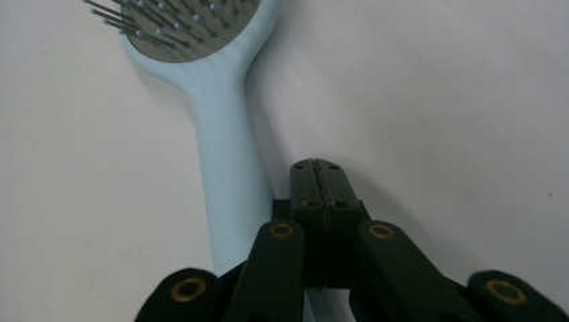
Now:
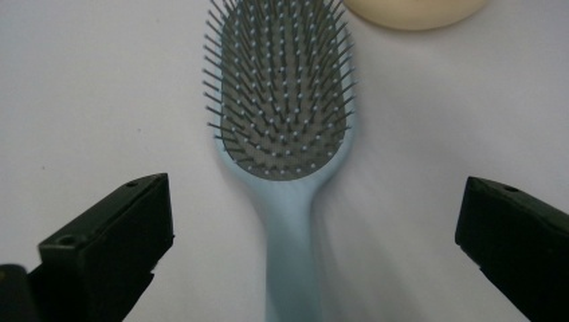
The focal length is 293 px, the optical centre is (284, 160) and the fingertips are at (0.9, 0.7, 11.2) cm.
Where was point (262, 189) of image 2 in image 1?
[176, 78]
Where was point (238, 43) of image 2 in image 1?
out of view
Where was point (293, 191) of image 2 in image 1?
[212, 68]
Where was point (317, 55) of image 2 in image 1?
out of view
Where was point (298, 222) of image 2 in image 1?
[226, 102]
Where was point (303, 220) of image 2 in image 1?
[233, 99]
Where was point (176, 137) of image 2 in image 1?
[84, 53]
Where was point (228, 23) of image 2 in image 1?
out of view
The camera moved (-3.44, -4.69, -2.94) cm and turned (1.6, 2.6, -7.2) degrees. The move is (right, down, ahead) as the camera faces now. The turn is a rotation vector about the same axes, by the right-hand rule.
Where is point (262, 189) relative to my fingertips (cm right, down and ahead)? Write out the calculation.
Match in image 1: (176, 78)
Lens distortion: small
Without the rotation = (176, 78) rotated by (-1.6, -2.6, 7.2) degrees = (172, 72)
Disparity in y = 72 − 189 = -117 px
Pixels from centre = 72 − 160 = -88 px
Depth = (focal length × move down − pixels from centre × move ahead) / disparity = (293 × (-4.69) − (-88) × (-2.94)) / (-117) = (-1374.17 − 258.72) / (-117) = -1632.89 / (-117) = 14.0 cm
Right of the camera = (x − centre x) × depth / focal length = (262 − 284) × 14.0 / 293 = -1.1 cm
Down from the camera = (y − centre y) × depth / focal length = (189 − 160) × 14.0 / 293 = 1.4 cm
Offset = (right, down, depth) − fingertips = (-1.1, 1.4, 14.0) − (0.9, 0.7, 11.2) = (-2.0, 0.7, 2.8) cm
If I closed now, would that point be between the fingertips? no
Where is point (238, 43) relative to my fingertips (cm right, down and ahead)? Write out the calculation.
Match in image 1: out of view, so can't triangulate
Estimated depth ≈ 15.2 cm
Right of the camera = (x − centre x) × depth / focal length = (238 − 284) × 15.2 / 293 = -2.4 cm
Down from the camera = (y − centre y) × depth / focal length = (43 − 160) × 15.2 / 293 = -6.1 cm
Offset = (right, down, depth) − fingertips = (-2.4, -6.1, 15.2) − (0.9, 0.7, 11.2) = (-3.3, -6.8, 4.0) cm
If I closed now, would that point be between the fingertips? no
